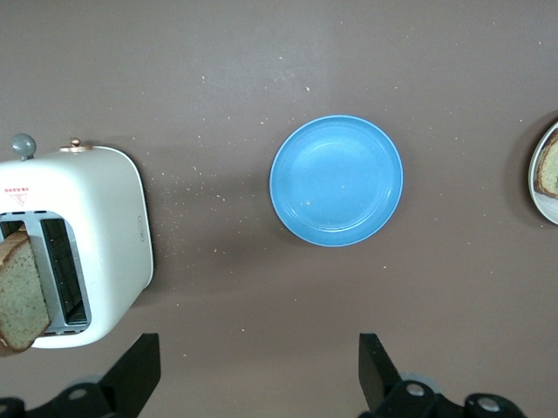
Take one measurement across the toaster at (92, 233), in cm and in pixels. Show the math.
True span ~ 15.7 cm
Opposite edges: (30, 242), (148, 226)
Span in the image = sqrt((148 - 30)**2 + (242 - 226)**2) = 119 px
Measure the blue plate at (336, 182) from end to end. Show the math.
True span ~ 19.8 cm
Opposite edges: (270, 180), (402, 180)
Span in the image = 402 - 270 = 132 px
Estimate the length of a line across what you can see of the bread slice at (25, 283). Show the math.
True span ~ 12.2 cm
Opposite edges: (25, 231), (25, 349)
Span in the image = 349 - 231 = 118 px
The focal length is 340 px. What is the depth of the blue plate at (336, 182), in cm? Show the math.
Distance = focal length * true span / span in the image = 340 * 19.8 / 132 = 51.0 cm
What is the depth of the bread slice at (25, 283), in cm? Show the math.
Distance = focal length * true span / span in the image = 340 * 12.2 / 118 = 35.2 cm
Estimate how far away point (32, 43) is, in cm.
45.1
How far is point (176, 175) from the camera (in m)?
0.509
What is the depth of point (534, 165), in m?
0.519
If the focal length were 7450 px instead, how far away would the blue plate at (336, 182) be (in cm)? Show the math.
Distance = focal length * true span / span in the image = 7450 * 19.8 / 132 = 1117.5 cm
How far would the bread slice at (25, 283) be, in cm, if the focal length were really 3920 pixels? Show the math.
Distance = focal length * true span / span in the image = 3920 * 12.2 / 118 = 405.3 cm
